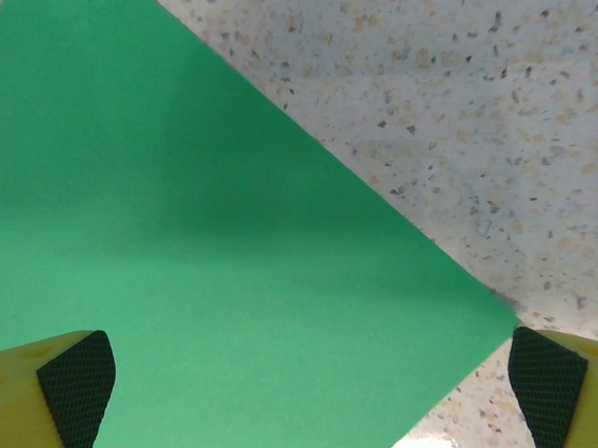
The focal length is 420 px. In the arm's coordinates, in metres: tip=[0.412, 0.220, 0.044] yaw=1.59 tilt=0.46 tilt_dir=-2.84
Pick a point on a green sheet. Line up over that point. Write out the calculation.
Green sheet: at (149, 205)
Where the gripper would land: (327, 308)
Gap right in the image ≈ -0.057 m
Gap up in the image ≈ 0.032 m
Image right, in the arm's axes = (cos(yaw), sin(yaw)) = (cos(1.59), sin(1.59)) = (-0.019, 1.000)
Image up, in the arm's axes = (-sin(yaw), cos(yaw)) = (-1.000, -0.019)
Move = gap right × image right + gap up × image up = -0.057 × (-0.019, 1.000) + 0.032 × (-1.000, -0.019) = (-0.031, -0.058) m
New position = tip + move = (0.412, 0.220) + (-0.031, -0.058) = (0.381, 0.162) m
Distance to move = √((-0.031)² + (-0.058)²) = 0.066 m
Lined up before moving (within 0.02 m)? 0.066 ≥ 0.02, so no
